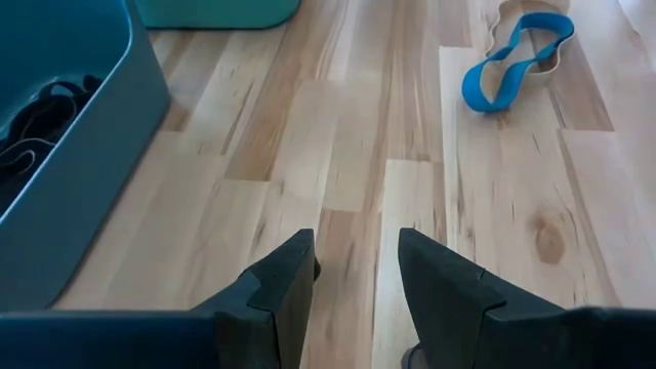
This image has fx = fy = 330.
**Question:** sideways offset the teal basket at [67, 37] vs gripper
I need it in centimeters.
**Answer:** left 25.5 cm

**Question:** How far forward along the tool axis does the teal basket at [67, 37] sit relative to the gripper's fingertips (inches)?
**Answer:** around 9.3 in

